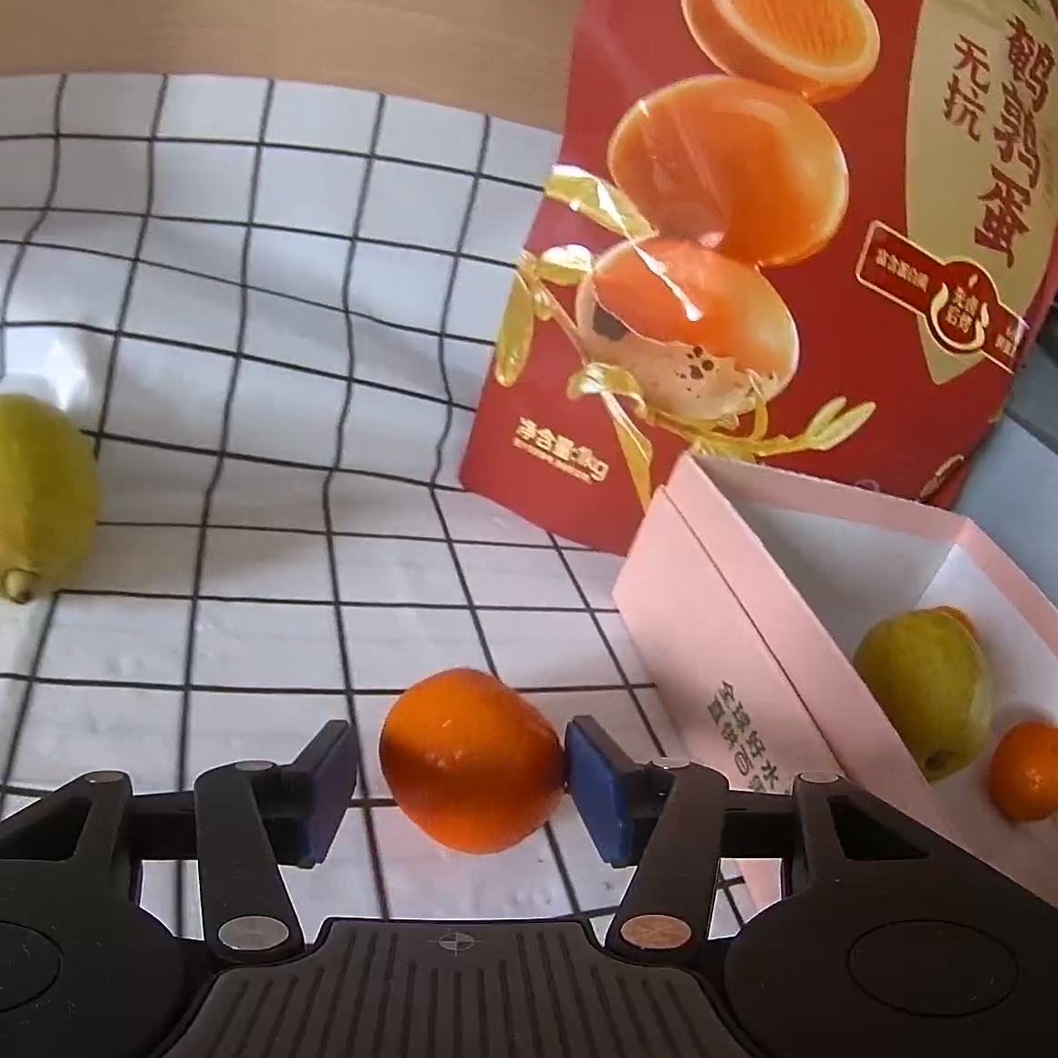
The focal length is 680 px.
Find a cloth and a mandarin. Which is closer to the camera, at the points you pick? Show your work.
Cloth: at (233, 478), depth ≈ 24.9 cm
Mandarin: at (471, 760), depth ≈ 12.9 cm
Compare the depths: 12.9 < 24.9
Closer: mandarin
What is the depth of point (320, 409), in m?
0.262
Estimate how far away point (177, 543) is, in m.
0.230
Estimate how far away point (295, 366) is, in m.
0.254
